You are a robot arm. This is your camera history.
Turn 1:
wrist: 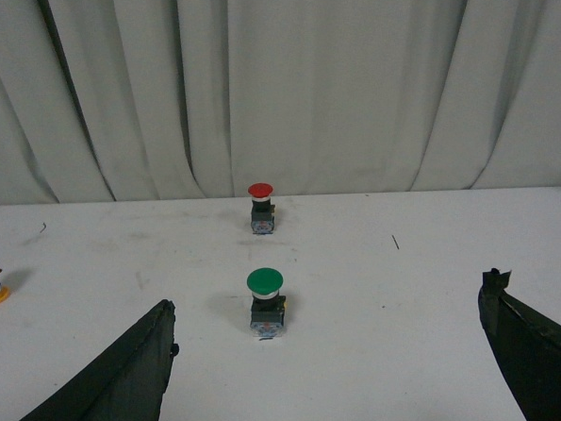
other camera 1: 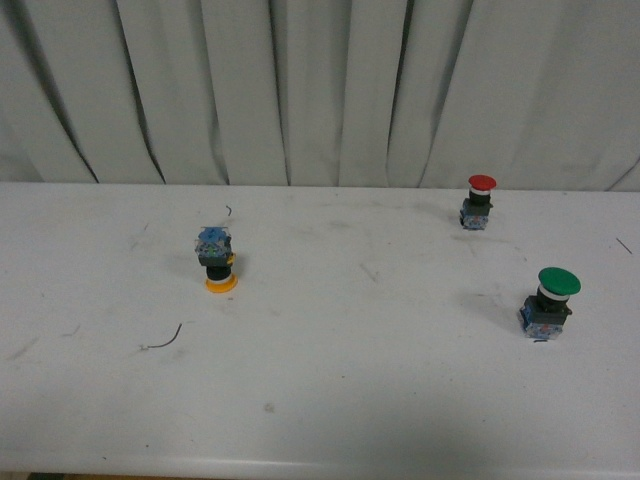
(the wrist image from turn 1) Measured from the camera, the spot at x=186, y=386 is 37.1 cm away.
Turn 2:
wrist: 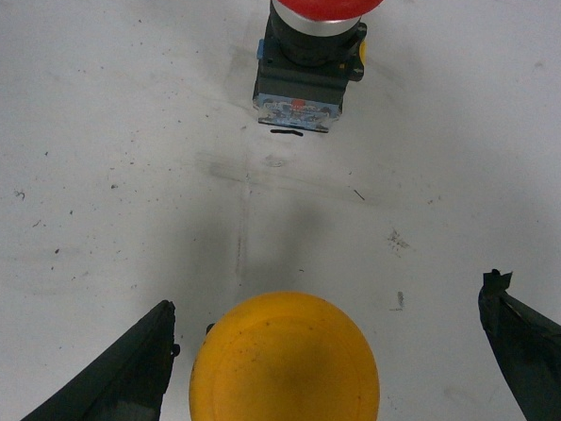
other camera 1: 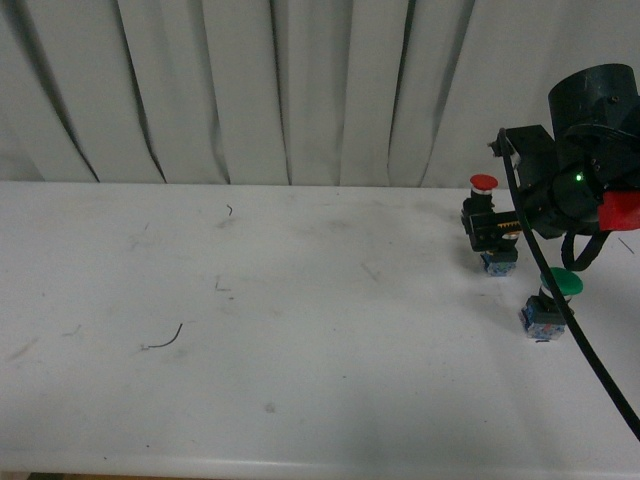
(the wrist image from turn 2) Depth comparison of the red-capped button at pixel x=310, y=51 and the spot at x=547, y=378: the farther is the red-capped button at pixel x=310, y=51.
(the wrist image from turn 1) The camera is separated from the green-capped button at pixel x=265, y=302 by 39.2 cm.
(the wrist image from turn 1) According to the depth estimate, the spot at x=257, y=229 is 60.3 cm from the camera.
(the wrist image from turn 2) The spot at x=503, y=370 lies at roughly 9.4 cm from the camera.
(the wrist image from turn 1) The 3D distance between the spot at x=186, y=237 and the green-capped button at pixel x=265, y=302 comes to 26.0 cm.
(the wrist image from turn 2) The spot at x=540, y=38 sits 19.3 cm from the camera.
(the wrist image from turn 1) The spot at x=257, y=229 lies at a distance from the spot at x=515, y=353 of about 52.3 cm.
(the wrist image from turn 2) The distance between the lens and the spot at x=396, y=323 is 15.1 cm.
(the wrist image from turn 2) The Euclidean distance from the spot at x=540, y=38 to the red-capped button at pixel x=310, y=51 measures 14.7 cm.
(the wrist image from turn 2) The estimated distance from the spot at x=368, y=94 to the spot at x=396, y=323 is 10.4 cm.
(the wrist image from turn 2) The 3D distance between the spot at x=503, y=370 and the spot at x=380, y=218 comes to 7.9 cm.
